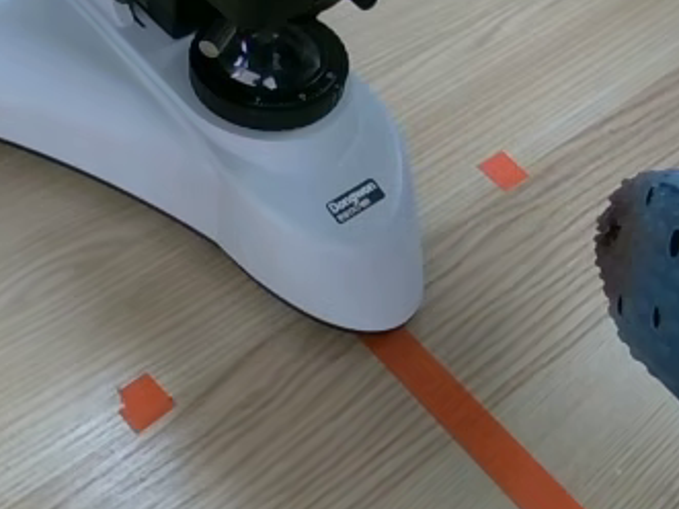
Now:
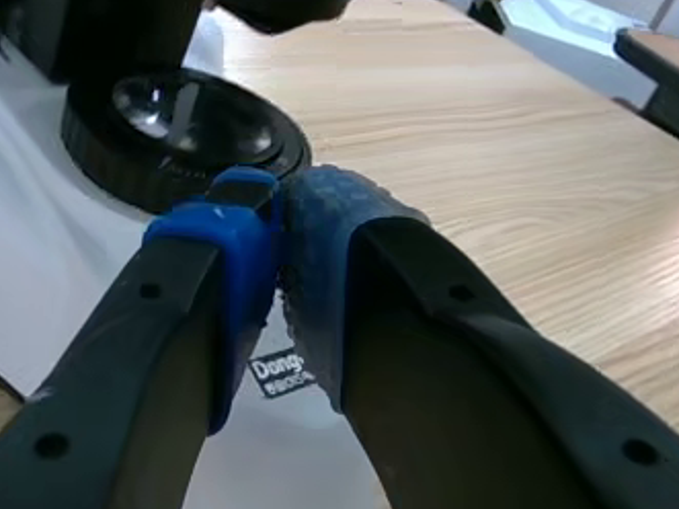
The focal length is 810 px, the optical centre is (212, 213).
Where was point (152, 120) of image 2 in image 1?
[245, 70]
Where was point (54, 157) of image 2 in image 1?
[190, 101]
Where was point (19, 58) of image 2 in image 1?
[150, 22]
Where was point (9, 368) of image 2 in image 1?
[191, 222]
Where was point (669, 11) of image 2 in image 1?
out of view
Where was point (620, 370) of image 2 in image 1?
[629, 119]
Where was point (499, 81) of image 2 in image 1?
out of view
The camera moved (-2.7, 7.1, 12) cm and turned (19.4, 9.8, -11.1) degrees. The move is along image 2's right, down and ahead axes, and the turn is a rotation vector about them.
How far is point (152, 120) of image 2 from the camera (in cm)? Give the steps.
Same point in image 1: (245, 70)
Lens distortion: small
Corrected for the turn = (245, 70) rotated by (-19.4, -9.8, 11.1) degrees = (106, 341)
Parallax in y = 341 - 120 = 221 px
Pixels from centre = 341 - 213 = 128 px
Depth = (focal length * move down - pixels from centre * move ahead) / parallax = (810 * 7.1 - 128 * 12) / 221 = (5751 - 1536) / 221 = 4215 / 221 = 19.1 cm
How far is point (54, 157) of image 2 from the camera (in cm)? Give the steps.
Same point in image 1: (190, 101)
Lens distortion: small
Corrected for the turn = (190, 101) rotated by (-19.4, -9.8, 11.1) degrees = (43, 361)
Parallax in y = 361 - 157 = 204 px
Pixels from centre = 361 - 213 = 148 px
Depth = (focal length * move down - pixels from centre * move ahead) / parallax = (810 * 7.1 - 148 * 12) / 204 = (5751 - 1776) / 204 = 3975 / 204 = 19.5 cm
